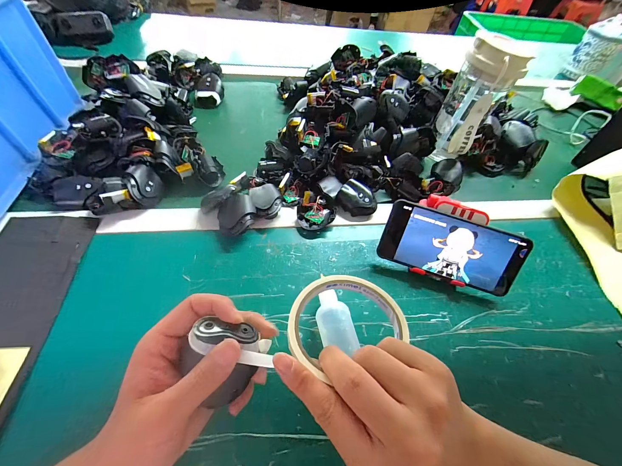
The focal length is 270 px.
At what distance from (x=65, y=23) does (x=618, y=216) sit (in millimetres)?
1142

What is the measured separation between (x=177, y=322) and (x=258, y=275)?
0.146 m

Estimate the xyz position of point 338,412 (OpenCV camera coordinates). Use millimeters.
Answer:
(16, 106, 158)

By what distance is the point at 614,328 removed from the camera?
334 millimetres

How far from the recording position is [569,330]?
1.067 ft

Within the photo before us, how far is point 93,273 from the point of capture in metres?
0.314

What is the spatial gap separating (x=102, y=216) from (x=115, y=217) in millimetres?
18

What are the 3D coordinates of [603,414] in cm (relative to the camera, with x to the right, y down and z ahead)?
(32.1, 20.0, 29.3)

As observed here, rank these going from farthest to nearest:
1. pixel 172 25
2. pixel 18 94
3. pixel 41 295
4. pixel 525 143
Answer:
pixel 172 25, pixel 525 143, pixel 18 94, pixel 41 295

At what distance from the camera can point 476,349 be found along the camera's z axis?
0.301m

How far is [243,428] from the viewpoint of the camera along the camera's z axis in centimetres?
24.7

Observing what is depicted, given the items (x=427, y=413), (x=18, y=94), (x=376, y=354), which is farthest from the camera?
(x=18, y=94)

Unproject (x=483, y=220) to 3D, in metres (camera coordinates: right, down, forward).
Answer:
(0.206, -0.015, 0.318)

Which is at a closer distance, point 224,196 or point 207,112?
point 224,196

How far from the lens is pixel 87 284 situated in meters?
0.306

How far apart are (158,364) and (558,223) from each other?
0.548 meters

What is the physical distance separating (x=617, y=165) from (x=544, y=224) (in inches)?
6.91

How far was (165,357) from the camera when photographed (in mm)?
180

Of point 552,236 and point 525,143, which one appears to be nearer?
point 552,236

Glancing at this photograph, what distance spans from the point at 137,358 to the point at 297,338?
4.16 inches

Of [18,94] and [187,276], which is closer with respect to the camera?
[187,276]

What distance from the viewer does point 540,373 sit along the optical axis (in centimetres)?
29.9

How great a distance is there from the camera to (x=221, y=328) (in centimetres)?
18.6
